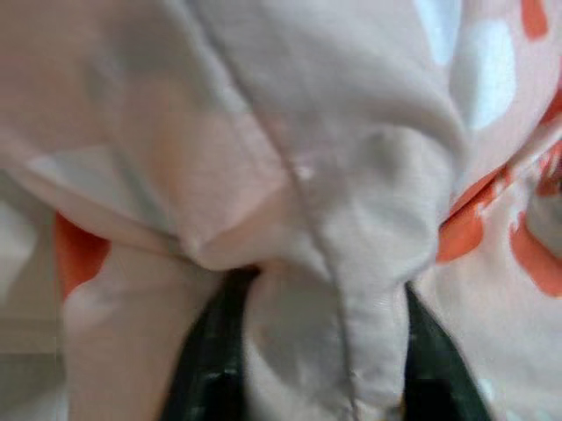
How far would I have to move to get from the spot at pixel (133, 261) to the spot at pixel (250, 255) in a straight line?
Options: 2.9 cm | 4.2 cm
4.2 cm
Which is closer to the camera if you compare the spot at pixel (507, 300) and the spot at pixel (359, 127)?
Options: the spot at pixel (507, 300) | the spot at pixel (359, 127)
the spot at pixel (359, 127)
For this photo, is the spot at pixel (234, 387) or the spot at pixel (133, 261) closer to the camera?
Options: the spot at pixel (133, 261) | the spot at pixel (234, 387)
the spot at pixel (234, 387)
